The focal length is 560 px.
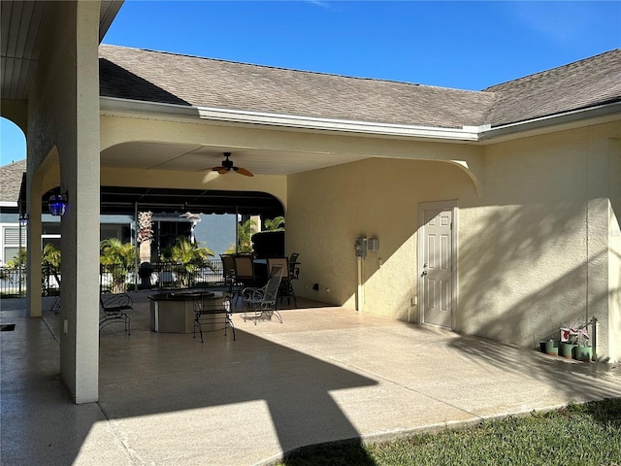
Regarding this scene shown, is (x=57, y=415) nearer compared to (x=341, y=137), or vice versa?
(x=57, y=415)

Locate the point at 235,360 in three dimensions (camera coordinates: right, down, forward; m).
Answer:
(-0.99, 1.67, 7.39)

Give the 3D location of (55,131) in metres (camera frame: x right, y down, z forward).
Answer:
(-3.12, -1.24, 6.90)

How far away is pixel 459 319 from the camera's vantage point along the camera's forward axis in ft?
31.1

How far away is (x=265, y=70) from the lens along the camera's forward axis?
10.7 m

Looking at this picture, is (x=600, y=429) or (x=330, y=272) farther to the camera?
(x=330, y=272)

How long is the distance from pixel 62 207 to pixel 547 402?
5345 millimetres

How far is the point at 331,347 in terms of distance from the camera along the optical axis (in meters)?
8.34

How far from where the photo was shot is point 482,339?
351 inches

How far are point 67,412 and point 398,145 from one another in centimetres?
577

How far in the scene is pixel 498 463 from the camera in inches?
158

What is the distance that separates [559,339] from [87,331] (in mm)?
5982

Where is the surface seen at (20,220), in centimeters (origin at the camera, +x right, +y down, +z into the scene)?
(-713, -30, 1385)

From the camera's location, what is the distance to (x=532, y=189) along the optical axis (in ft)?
26.7

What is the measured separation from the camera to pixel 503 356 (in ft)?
25.0

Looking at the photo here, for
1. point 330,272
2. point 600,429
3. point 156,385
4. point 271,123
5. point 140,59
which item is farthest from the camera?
point 330,272

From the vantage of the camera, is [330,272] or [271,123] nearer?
[271,123]

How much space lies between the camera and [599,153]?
7129 millimetres

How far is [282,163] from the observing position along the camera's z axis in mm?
12875

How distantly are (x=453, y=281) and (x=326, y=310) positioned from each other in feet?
12.5

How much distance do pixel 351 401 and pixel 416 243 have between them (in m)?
5.41

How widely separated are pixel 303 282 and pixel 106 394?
371 inches

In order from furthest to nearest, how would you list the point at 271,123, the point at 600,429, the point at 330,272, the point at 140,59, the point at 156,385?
the point at 330,272
the point at 140,59
the point at 271,123
the point at 156,385
the point at 600,429
